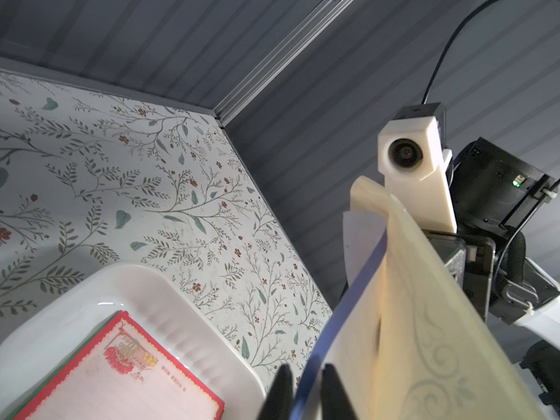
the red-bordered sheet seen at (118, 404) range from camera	274 mm
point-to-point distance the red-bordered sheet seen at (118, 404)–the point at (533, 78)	862 mm
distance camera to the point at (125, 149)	456 mm
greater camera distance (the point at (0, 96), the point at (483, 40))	the point at (483, 40)
